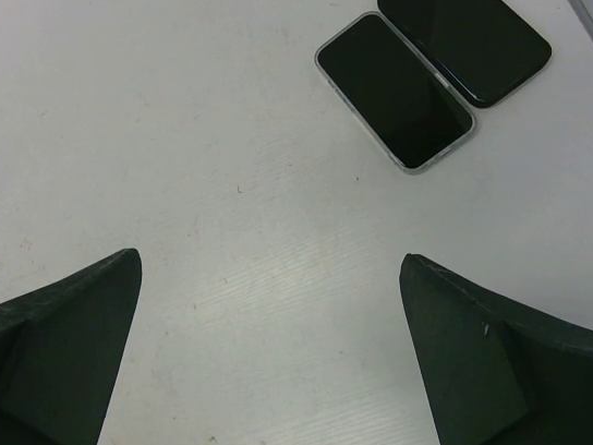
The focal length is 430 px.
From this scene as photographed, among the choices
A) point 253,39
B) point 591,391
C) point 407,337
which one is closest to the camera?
point 591,391

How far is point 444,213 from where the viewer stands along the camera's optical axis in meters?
0.359

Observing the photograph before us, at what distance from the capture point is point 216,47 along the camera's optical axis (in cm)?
43.6

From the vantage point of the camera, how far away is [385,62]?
1.247 ft

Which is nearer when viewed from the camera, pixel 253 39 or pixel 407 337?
pixel 407 337

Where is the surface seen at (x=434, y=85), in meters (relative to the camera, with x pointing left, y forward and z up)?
(-0.118, 0.367, 0.117)

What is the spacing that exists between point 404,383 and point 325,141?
21.5cm

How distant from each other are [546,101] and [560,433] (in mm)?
352

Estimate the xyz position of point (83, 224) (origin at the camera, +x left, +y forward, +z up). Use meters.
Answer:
(0.225, 0.442, -0.002)

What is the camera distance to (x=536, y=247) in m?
0.340

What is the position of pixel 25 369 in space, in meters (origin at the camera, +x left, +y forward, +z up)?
(0.051, 0.079, -0.028)

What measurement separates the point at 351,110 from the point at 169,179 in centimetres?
19.0

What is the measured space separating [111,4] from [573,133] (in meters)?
0.491

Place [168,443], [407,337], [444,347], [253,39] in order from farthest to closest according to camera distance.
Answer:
[253,39]
[168,443]
[407,337]
[444,347]

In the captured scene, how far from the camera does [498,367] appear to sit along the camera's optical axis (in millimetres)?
87

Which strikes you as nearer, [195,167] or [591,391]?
[591,391]

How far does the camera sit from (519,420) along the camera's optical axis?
0.264 feet

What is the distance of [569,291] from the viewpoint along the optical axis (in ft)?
1.084

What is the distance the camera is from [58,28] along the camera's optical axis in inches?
19.39

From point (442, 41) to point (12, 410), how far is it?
39.1 centimetres

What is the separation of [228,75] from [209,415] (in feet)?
1.056

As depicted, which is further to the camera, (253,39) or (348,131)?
(253,39)

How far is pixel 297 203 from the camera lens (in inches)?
15.36
